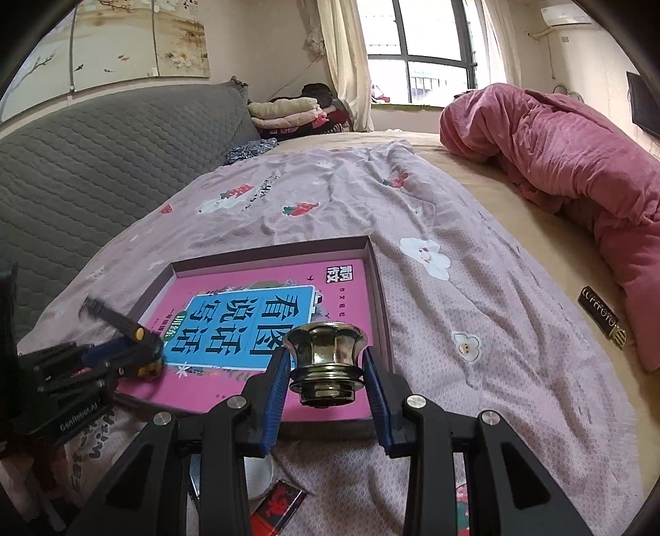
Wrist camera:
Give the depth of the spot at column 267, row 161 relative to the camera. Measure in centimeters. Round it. 85 cm
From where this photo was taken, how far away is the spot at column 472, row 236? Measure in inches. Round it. 12 in
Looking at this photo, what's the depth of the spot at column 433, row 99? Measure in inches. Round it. 94 in
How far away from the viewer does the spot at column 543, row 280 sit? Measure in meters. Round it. 0.24 m
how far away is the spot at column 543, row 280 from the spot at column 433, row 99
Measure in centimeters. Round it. 345 cm
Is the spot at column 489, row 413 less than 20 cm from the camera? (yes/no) yes
